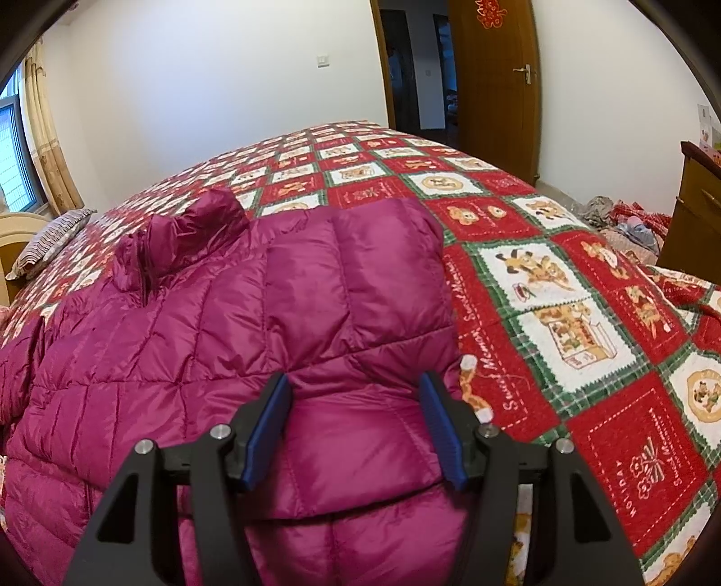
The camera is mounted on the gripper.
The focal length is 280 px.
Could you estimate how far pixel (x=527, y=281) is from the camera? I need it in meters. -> 0.165
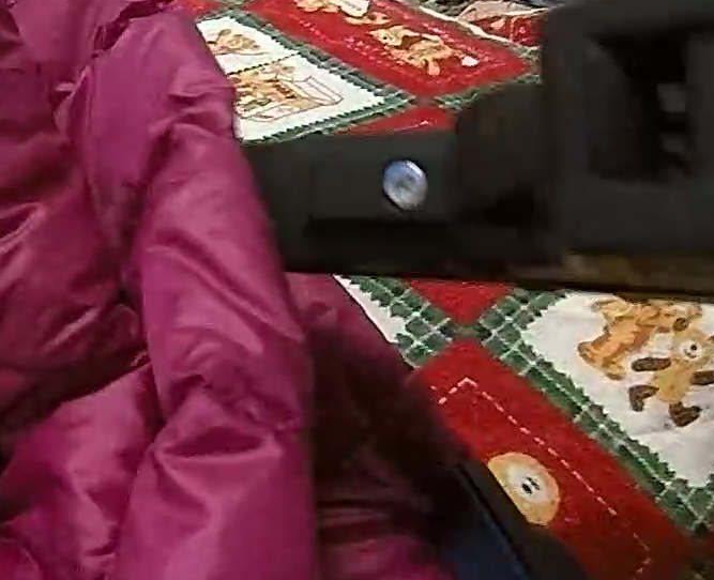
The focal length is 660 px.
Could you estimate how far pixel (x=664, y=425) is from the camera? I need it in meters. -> 0.177
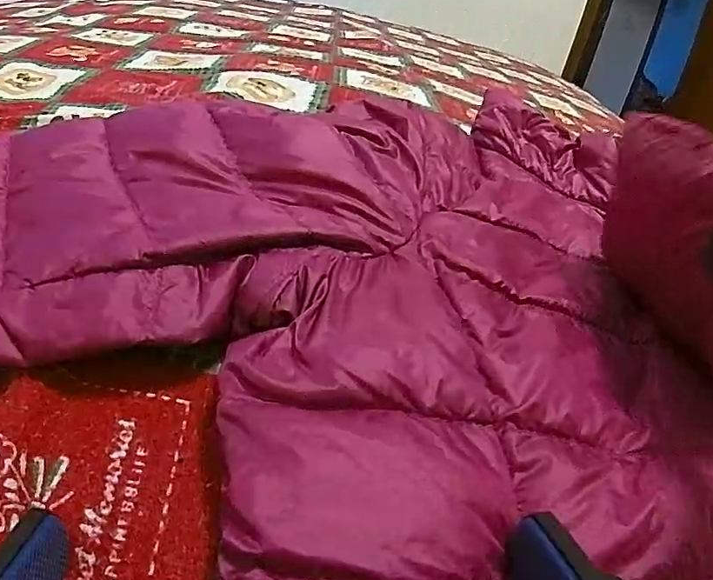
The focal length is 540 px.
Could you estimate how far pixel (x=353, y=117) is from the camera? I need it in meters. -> 0.267
